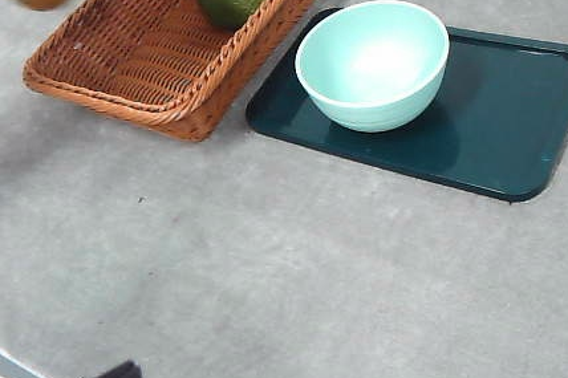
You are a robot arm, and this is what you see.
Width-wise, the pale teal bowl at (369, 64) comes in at 117 mm.
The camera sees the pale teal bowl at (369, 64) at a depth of 510 mm.
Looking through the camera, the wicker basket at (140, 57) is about 592 mm away.
